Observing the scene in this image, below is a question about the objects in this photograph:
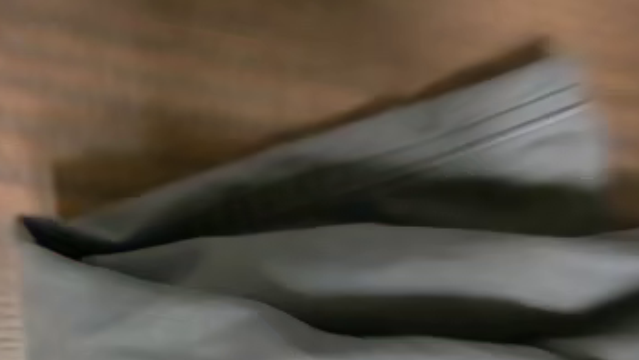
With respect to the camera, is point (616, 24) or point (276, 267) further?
point (616, 24)

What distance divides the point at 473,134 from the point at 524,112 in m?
0.022

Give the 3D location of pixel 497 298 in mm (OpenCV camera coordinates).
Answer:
(66, 44, 211)

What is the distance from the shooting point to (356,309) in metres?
0.202

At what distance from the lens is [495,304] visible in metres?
0.212

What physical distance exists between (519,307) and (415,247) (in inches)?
1.98

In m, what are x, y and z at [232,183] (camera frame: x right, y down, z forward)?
(-0.027, 0.002, 0.194)

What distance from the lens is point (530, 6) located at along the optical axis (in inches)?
8.37

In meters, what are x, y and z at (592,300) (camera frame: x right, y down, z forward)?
(0.108, 0.047, 0.221)

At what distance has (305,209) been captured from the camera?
0.650ft

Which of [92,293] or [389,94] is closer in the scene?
[92,293]

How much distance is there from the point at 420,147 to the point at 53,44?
11.7 centimetres

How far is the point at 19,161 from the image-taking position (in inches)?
7.14

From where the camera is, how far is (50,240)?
0.601 feet

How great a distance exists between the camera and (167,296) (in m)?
0.185

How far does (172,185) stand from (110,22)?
0.165ft

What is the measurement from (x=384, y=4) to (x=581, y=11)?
0.253 ft

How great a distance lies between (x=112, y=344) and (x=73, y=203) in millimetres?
44

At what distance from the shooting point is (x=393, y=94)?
0.667ft

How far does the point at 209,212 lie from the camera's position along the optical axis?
192 millimetres
